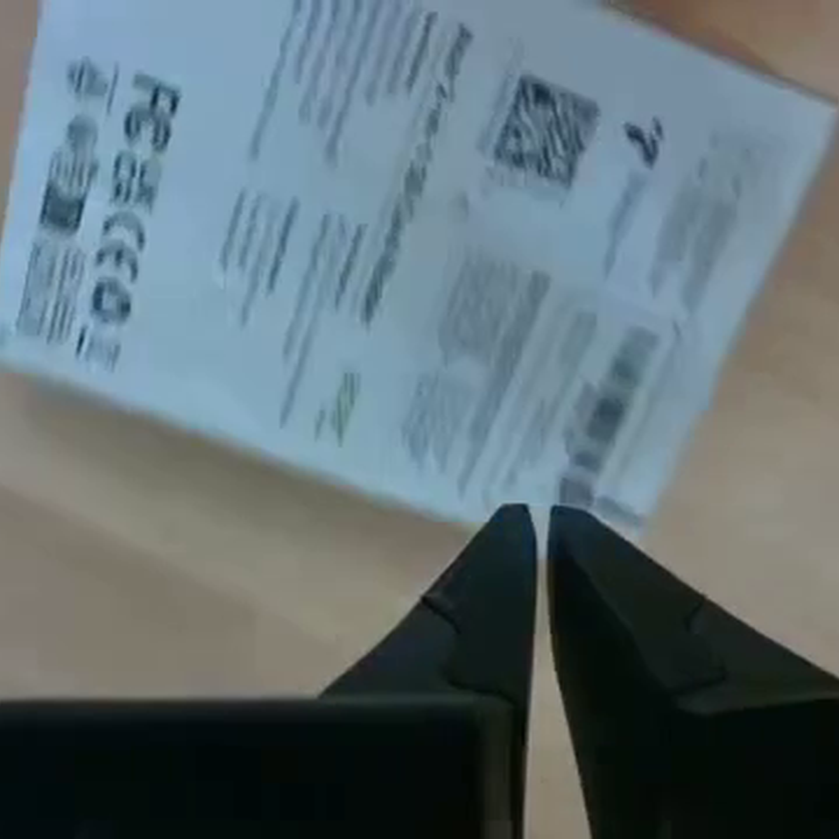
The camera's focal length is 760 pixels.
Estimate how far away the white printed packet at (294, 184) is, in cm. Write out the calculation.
Physical size ≈ 12.5 cm
Opposite edges: (29, 92), (733, 337)
Size in pixels = sqrt((733 - 29)^2 + (337 - 92)^2) = 745 px
Distance from the camera = focal length * physical size / size in pixels = 760 * 12.5 / 745 = 12.8 cm
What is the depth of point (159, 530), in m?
0.147
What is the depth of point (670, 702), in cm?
6.1
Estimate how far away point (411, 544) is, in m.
0.149
